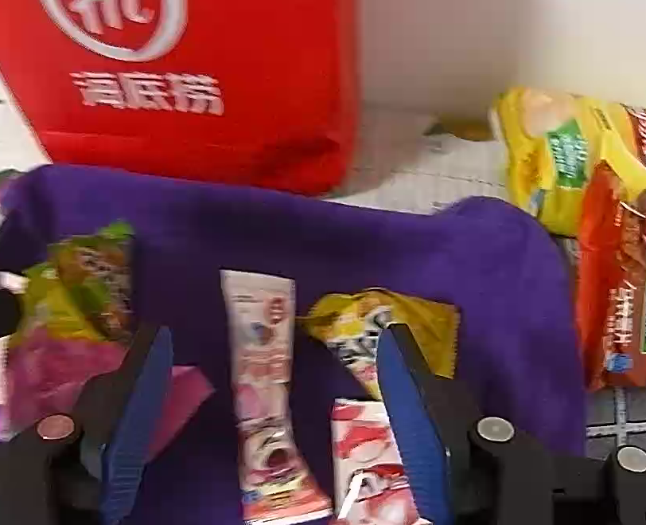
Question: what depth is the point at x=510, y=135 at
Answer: roughly 11.7 inches

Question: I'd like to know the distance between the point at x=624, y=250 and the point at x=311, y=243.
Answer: roughly 6.8 inches

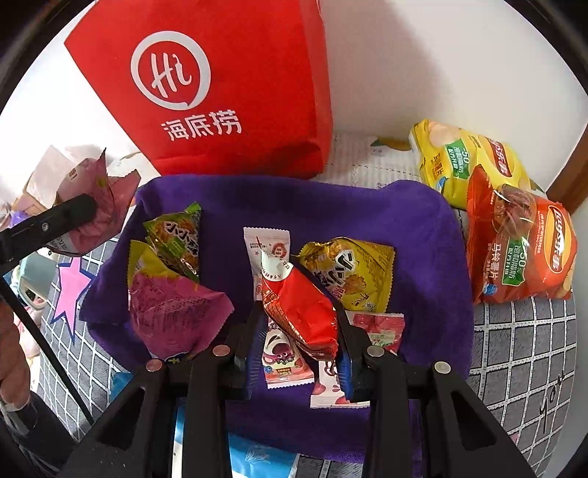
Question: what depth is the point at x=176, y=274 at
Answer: roughly 6.4 inches

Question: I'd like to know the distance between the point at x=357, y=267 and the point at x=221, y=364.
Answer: roughly 3.9 inches

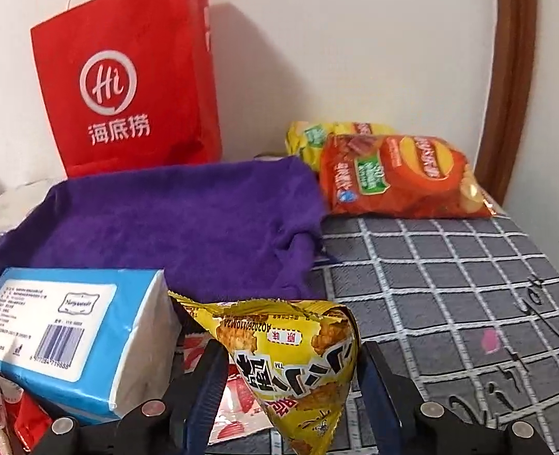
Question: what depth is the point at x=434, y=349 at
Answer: roughly 7.1 inches

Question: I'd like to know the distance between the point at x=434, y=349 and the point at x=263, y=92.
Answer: roughly 16.4 inches

